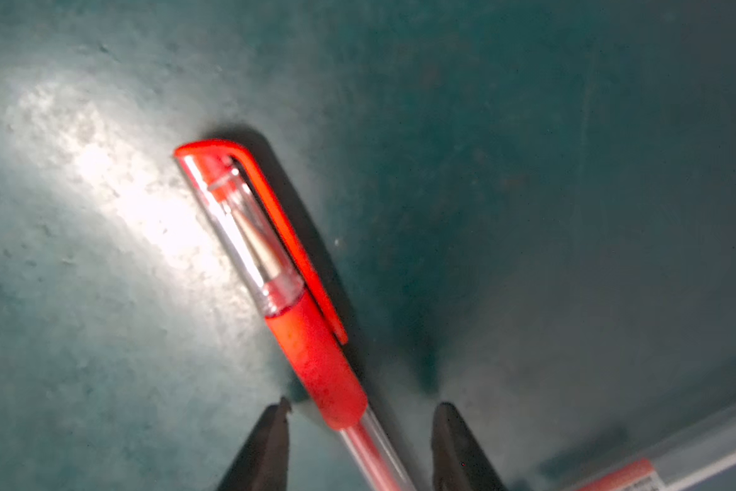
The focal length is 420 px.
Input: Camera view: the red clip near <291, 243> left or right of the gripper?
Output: left
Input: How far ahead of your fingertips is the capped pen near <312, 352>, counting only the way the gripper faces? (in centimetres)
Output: 0.5 centimetres
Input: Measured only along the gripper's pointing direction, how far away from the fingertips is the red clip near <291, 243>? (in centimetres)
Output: 1.4 centimetres
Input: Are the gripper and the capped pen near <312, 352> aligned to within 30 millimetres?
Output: yes
